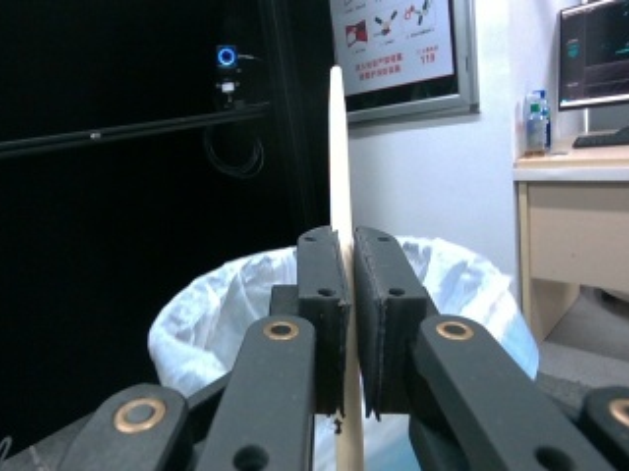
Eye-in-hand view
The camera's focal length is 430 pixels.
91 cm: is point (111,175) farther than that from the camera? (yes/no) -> Yes.
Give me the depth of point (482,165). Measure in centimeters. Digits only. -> 148.4
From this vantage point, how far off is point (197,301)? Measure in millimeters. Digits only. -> 341
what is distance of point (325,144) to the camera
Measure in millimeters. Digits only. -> 1718
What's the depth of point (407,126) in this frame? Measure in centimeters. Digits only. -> 163.1
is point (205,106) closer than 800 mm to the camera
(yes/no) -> No.
